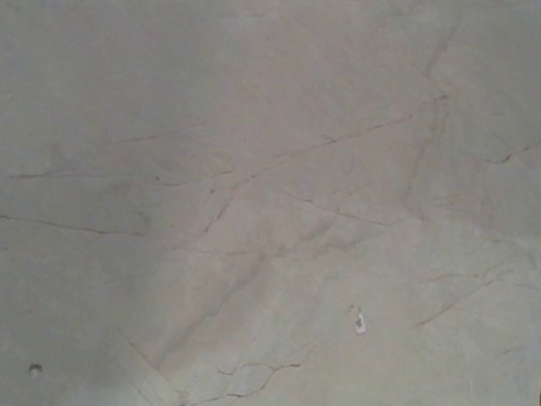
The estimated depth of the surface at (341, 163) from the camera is 28.5 cm.
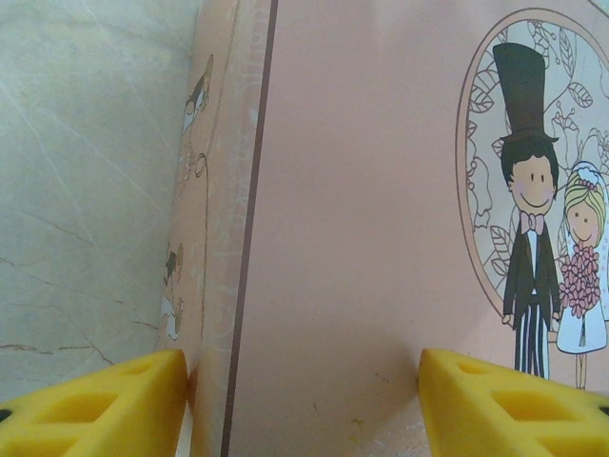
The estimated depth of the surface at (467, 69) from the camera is 11.0 cm.
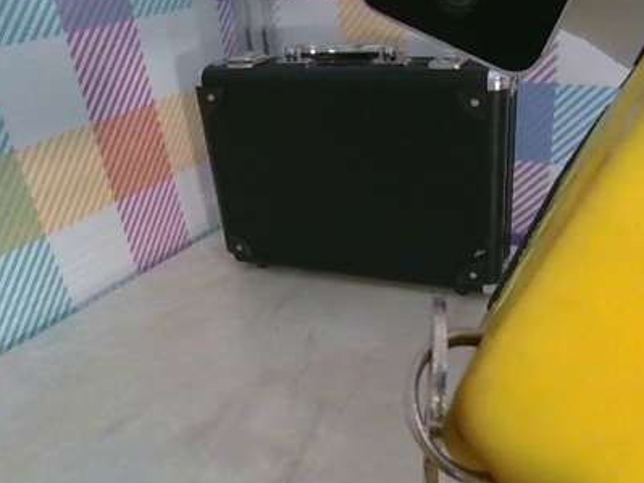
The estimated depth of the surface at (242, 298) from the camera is 65.0 cm.
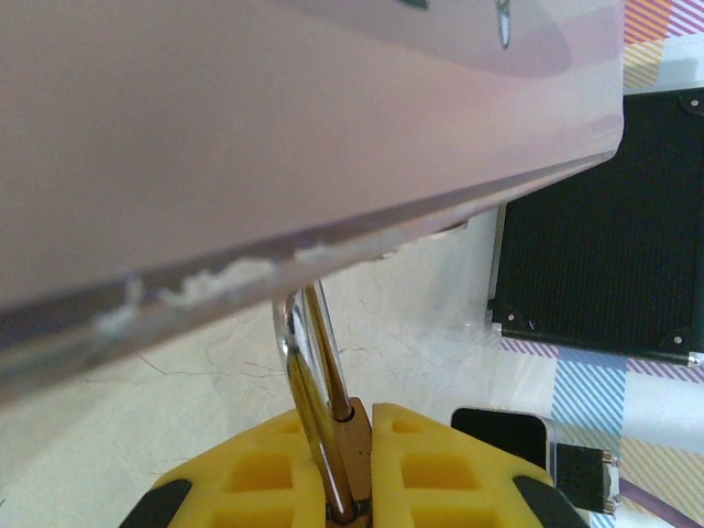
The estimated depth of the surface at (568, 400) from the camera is 61.6 cm.
